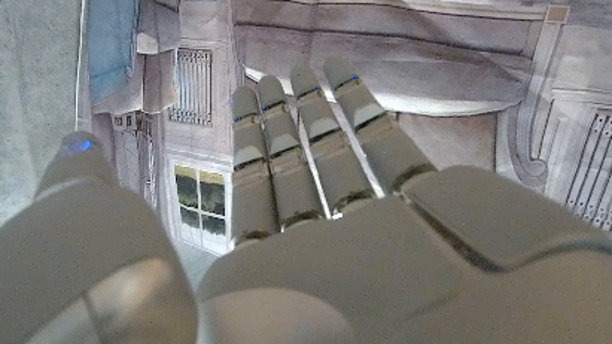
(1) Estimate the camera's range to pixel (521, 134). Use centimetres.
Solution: I'd say 59 cm.
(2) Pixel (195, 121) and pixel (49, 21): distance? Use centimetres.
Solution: I get 47 cm.
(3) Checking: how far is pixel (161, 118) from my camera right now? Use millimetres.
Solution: Roughly 898 mm.
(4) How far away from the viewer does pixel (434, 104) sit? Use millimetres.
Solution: Estimated at 590 mm.
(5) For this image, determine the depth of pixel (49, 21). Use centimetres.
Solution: Around 82 cm.
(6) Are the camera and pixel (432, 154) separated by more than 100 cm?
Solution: no
